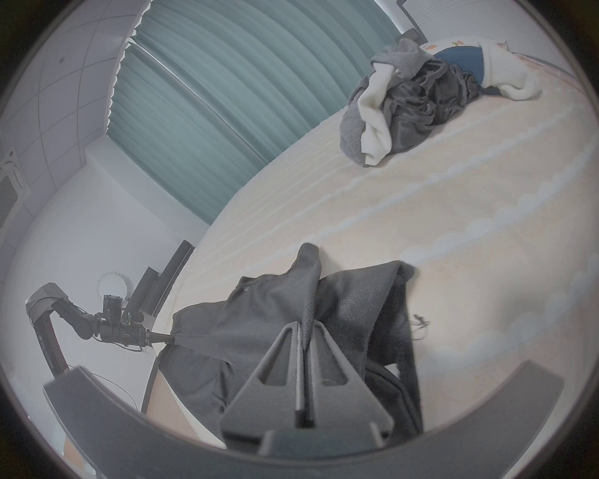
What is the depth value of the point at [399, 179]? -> 0.6 feet from the camera.
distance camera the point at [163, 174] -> Maybe 6.0 feet.
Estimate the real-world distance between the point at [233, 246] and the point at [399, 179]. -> Approximately 1.4 feet.
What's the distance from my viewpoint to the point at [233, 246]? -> Around 1.5 feet.
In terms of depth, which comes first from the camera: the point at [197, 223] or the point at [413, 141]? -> The point at [413, 141] sits closer.
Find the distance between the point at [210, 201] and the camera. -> About 7.1 feet from the camera.
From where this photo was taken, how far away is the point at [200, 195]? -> About 6.9 feet.
